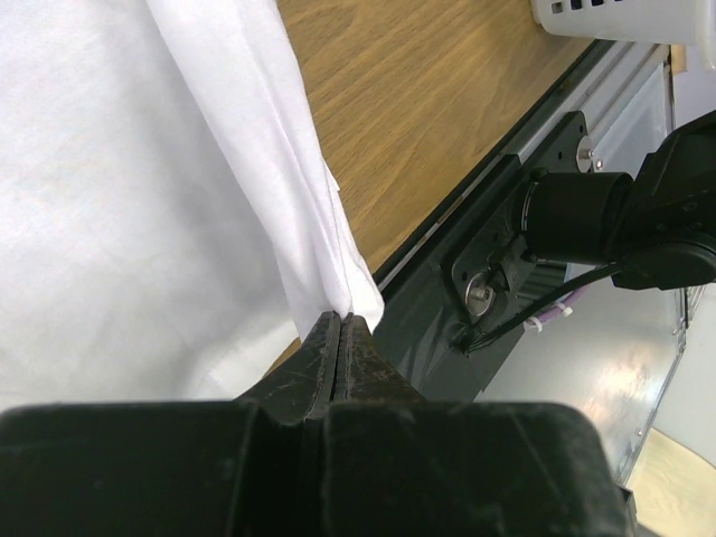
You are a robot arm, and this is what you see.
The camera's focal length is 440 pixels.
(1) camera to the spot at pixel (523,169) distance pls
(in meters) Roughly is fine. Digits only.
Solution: 0.31
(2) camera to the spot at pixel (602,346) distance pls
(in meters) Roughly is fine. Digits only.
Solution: 0.49
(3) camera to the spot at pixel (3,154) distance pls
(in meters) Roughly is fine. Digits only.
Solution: 0.12
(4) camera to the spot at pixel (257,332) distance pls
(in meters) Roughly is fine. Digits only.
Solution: 0.19
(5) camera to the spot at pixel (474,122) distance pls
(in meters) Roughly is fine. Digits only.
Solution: 0.27
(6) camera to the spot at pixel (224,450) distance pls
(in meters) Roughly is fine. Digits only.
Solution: 0.03
